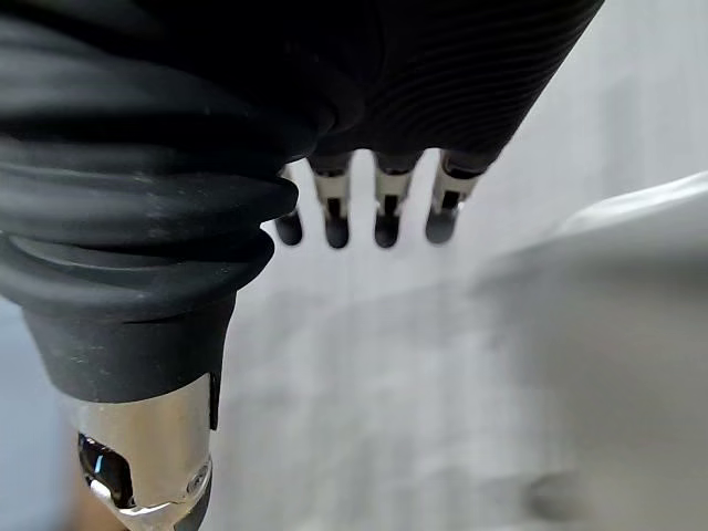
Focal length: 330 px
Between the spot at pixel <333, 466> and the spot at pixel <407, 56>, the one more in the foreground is the spot at pixel <407, 56>.
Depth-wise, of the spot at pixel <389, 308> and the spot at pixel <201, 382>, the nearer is the spot at pixel <201, 382>.
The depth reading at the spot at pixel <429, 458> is 21.9 in.
